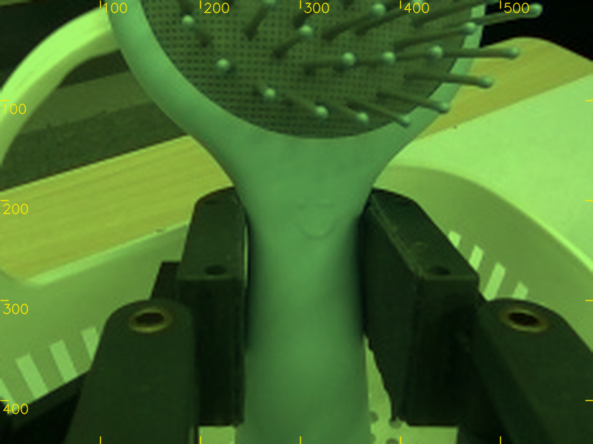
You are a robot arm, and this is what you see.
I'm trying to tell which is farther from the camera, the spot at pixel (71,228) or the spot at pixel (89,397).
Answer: the spot at pixel (71,228)
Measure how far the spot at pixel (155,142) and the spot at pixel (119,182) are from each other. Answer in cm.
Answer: 117.1 centimeters
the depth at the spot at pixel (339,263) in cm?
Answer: 9.6 centimeters
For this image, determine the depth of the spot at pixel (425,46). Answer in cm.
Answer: 8.8 centimeters
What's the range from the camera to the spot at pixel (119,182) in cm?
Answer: 33.7 centimeters
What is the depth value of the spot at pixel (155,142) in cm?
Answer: 145.9 centimeters
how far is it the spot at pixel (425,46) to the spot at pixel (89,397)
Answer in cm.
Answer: 7.0 centimeters
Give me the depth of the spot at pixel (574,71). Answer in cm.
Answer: 45.8 centimeters
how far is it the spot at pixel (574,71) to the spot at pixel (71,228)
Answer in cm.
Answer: 40.7 centimeters
